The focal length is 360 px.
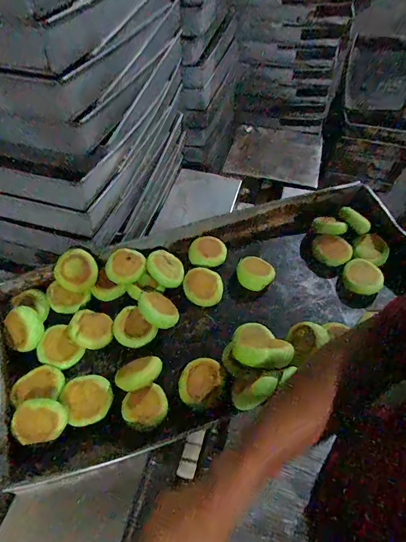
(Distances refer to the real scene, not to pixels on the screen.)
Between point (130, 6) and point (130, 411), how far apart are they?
796 mm

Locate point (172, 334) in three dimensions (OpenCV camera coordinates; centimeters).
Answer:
(-5.6, 11.7, 65.4)

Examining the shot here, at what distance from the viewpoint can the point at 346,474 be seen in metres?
0.50

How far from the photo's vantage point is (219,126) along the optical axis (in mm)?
1091

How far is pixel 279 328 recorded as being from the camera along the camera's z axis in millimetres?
670

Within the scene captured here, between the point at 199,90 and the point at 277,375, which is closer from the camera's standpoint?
the point at 277,375

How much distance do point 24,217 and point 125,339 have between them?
305mm

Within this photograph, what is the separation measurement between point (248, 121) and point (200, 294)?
0.64 m

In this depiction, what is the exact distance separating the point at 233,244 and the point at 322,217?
0.667 feet

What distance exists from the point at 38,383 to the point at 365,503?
1.690 ft

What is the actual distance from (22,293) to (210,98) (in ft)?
2.40

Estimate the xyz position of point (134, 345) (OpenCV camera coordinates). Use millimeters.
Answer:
(-121, 131, 626)

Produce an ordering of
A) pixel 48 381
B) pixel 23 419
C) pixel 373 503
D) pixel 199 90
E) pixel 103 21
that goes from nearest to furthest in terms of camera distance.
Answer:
1. pixel 373 503
2. pixel 23 419
3. pixel 48 381
4. pixel 103 21
5. pixel 199 90

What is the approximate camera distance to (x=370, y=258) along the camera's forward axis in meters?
0.74

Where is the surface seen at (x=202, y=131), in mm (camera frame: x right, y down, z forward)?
(-1, -433, 1103)

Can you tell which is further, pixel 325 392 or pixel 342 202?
pixel 342 202

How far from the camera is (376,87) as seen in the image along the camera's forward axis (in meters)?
0.83

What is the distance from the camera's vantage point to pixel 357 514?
1.572 ft

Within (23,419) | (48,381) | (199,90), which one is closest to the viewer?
(23,419)

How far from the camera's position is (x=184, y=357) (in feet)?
2.08

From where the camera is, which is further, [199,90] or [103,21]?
[199,90]

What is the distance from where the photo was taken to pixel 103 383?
59.3 cm

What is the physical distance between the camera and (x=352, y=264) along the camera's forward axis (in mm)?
732
